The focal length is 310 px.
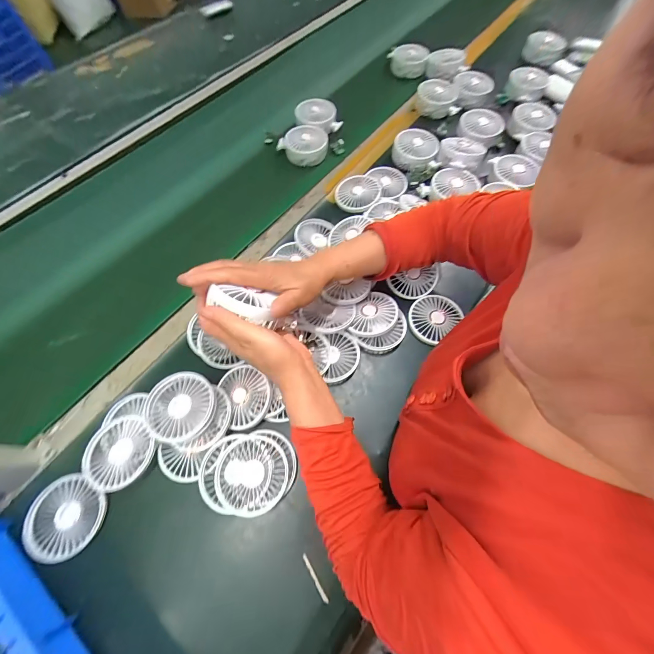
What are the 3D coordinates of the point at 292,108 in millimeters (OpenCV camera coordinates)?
(-119, -745, 1050)

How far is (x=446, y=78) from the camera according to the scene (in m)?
0.73

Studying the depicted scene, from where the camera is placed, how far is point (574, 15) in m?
0.87

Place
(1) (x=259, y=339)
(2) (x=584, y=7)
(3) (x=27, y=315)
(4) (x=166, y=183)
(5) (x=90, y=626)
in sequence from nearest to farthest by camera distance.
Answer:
(1) (x=259, y=339) → (5) (x=90, y=626) → (3) (x=27, y=315) → (4) (x=166, y=183) → (2) (x=584, y=7)

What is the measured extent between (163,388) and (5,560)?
0.23m

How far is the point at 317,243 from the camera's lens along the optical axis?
1.781ft

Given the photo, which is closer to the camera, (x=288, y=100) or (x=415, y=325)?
(x=415, y=325)

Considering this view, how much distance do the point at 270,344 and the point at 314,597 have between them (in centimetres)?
31.1

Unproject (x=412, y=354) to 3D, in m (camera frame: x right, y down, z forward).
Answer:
(0.134, 0.043, 0.480)

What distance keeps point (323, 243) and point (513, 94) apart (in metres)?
0.62

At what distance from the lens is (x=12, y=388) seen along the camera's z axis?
0.55m

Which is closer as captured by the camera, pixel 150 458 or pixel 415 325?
pixel 150 458

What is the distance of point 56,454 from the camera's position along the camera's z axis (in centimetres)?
40.2

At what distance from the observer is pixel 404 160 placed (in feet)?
2.04

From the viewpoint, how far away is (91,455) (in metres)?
0.40

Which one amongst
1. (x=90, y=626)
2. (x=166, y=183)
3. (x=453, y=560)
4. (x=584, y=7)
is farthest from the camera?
(x=584, y=7)

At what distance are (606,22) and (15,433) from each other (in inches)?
69.88

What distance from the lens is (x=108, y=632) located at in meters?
0.34

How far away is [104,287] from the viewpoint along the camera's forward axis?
56.2 centimetres

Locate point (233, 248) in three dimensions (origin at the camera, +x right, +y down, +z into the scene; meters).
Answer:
(-0.180, -0.151, 0.591)

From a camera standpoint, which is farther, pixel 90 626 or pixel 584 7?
pixel 584 7

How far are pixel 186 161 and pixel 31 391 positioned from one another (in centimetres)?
54.4

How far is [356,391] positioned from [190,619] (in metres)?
0.34
